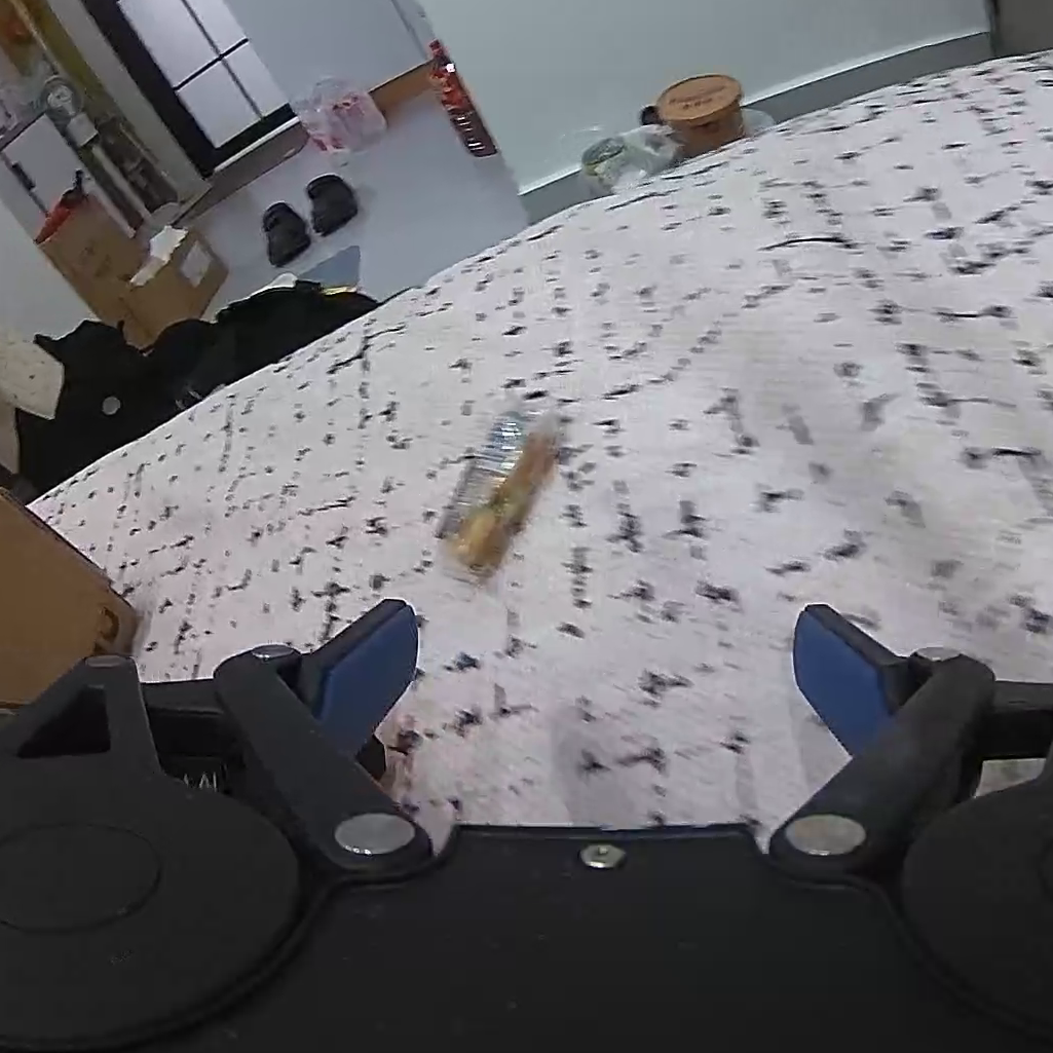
What's the overall length of the small snack seen at (x=498, y=487)? Answer in a sentence.
Answer: The length of the small snack seen at (x=498, y=487) is about 53 millimetres.
Would you mind estimating how wide the small snack seen at (x=498, y=487) is? Answer in a sentence.
Answer: In reality, the small snack seen at (x=498, y=487) is 25 millimetres wide.
Tell which is farther away: the cloth seen at (x=954, y=362) or the small snack seen at (x=498, y=487). Answer in a sentence.
Answer: Ranking the cloth seen at (x=954, y=362) and the small snack seen at (x=498, y=487) by depth, the farther comes out as the small snack.
